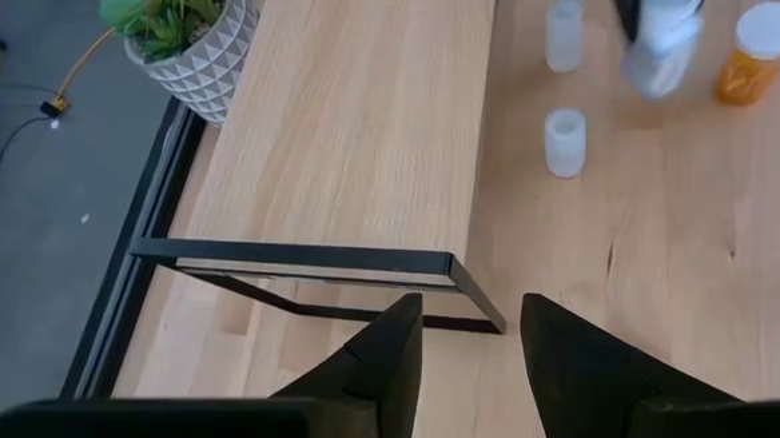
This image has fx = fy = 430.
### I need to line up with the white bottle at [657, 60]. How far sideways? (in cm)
right by 15.6 cm

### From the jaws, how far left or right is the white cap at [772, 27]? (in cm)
right by 23.7 cm

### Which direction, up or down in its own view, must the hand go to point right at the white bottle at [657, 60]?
up

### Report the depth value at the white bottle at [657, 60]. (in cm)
31.7 cm

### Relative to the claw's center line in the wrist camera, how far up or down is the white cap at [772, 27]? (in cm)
up by 9.8 cm

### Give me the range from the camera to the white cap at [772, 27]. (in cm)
31.1 cm

